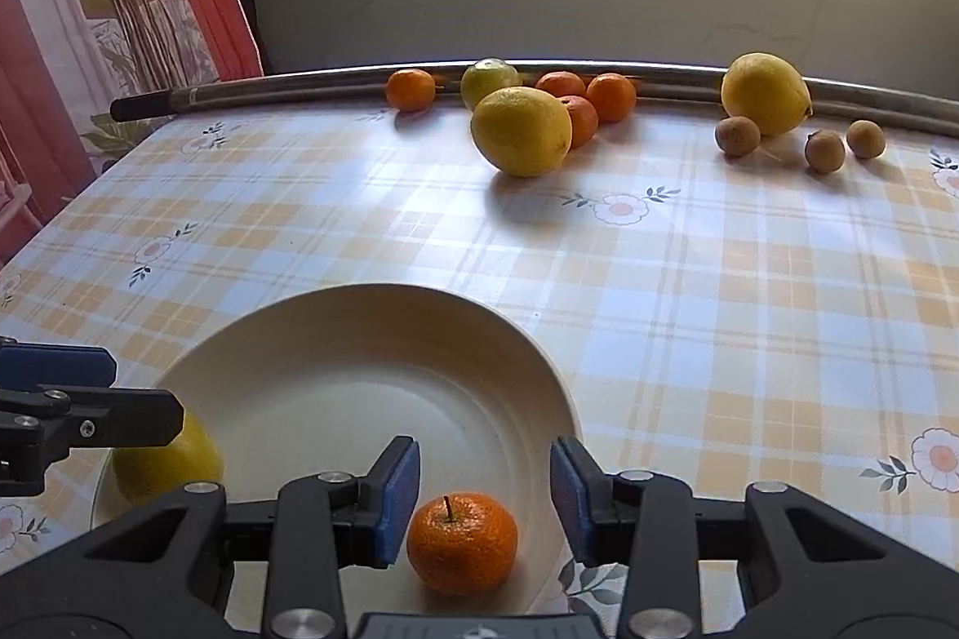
Prompt: How much jaw opening does the big lemon at column 518, row 127 require?
a: 10.3 cm
b: 5.8 cm
Response: b: 5.8 cm

Prompt: I'm trying to figure out if the small brown fruit at column 822, row 149 or the plate is closer to the camera. Which?
a: the small brown fruit
b: the plate
Response: b: the plate

